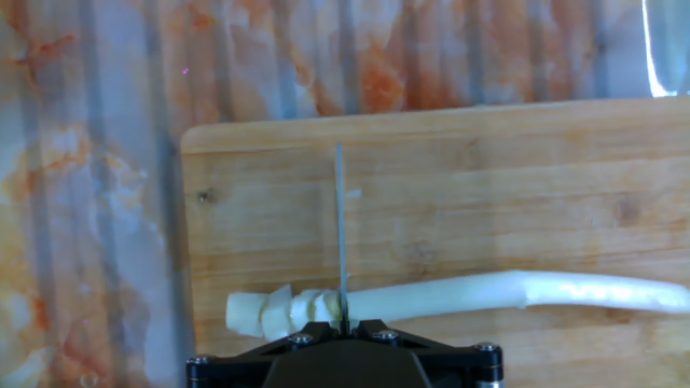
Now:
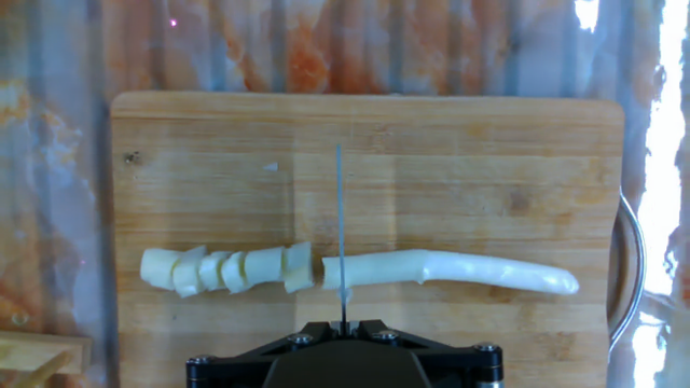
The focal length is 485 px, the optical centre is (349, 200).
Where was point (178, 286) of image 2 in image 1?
[267, 332]
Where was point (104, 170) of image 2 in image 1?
[173, 213]
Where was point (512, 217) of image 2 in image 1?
[623, 228]
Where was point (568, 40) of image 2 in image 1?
[655, 36]
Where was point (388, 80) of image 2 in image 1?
[469, 92]
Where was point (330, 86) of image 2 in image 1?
[407, 104]
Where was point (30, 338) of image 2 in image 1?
out of view
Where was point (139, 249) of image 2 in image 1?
[221, 294]
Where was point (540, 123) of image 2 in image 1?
[641, 123]
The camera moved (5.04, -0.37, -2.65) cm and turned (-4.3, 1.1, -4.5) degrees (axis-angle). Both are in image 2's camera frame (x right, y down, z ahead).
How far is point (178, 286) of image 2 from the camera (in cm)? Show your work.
In image 1: (267, 332)
Lens distortion: small
With the camera's turn undone = (267, 332) rotated by (4.3, -1.1, 4.5) degrees = (250, 287)
Shift in x = 250 - 178 = 72 px
Pixels from centre = 250 - 349 = -99 px
Depth = (focal length × move right - pixels from centre × move ahead) / shift = (485 × 5.04 - (-99) × (-2.65)) / 72 = (2444.4 - 262.35) / 72 = 2182.05 / 72 = 30.3 cm
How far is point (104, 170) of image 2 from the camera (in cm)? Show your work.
In image 1: (173, 213)
Lens distortion: small
With the camera's turn undone = (173, 213) rotated by (4.3, -1.1, 4.5) degrees = (163, 162)
Shift in x = 163 - 104 = 59 px
Pixels from centre = 163 - 349 = -186 px
Depth = (focal length × move right - pixels from centre × move ahead) / shift = (485 × 5.04 - (-186) × (-2.65)) / 59 = (2444.4 - 492.9) / 59 = 1951.5 / 59 = 33.1 cm
